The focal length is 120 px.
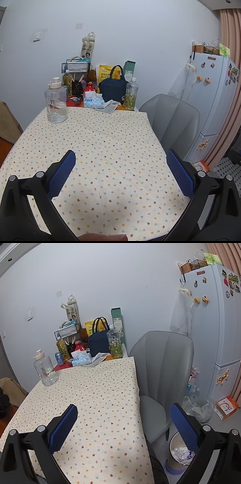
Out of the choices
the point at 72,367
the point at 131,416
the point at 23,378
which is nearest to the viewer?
the point at 131,416

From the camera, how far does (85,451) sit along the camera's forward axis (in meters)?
0.256

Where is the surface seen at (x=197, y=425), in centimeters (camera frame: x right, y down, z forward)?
(5.9, 4.7, 6.6)

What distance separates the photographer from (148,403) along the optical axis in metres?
0.773

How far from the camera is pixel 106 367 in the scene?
71.4 centimetres

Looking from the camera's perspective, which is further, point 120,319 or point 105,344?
point 120,319

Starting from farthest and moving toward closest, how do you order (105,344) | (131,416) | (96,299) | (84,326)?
(84,326)
(96,299)
(105,344)
(131,416)

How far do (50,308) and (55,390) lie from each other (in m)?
0.987

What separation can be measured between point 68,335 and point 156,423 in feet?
3.432

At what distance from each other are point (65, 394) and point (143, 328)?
96.2 centimetres

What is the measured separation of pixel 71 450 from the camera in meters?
0.260

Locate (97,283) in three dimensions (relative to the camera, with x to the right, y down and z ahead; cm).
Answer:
(-22.8, -79.5, 95.7)

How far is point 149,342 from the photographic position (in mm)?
766

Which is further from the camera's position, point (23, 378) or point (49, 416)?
point (23, 378)

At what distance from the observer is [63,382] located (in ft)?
2.124

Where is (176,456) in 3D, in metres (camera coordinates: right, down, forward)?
(0.381, 0.624, 0.544)

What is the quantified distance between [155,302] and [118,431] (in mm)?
1157

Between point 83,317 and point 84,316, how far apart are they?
1.4 centimetres

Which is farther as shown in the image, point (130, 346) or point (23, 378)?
point (23, 378)

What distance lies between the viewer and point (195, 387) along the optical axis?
106.0 centimetres

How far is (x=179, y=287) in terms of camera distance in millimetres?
938

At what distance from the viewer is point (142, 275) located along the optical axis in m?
0.918

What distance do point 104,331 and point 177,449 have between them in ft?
3.359
